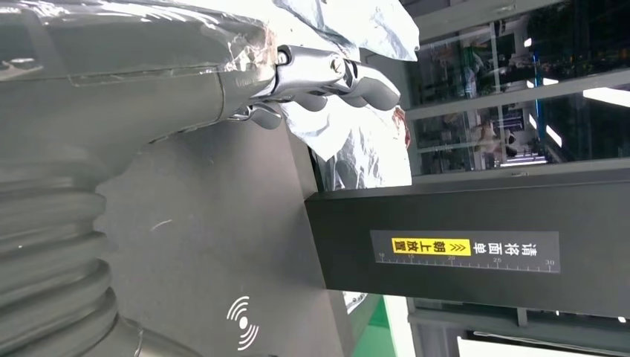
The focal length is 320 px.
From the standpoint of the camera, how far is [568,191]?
0.313m

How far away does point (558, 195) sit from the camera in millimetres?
318

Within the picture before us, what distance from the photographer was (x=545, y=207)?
0.326 m

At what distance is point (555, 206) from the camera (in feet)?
1.055

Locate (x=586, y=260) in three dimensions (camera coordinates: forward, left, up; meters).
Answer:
(0.322, -0.276, -0.086)

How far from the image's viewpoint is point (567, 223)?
0.320 m

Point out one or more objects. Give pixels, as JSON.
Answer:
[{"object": "plate", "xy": [222, 245]}]

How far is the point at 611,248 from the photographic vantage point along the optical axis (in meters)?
0.310

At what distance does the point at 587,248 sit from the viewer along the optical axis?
0.319m

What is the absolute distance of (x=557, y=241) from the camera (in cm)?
33.0
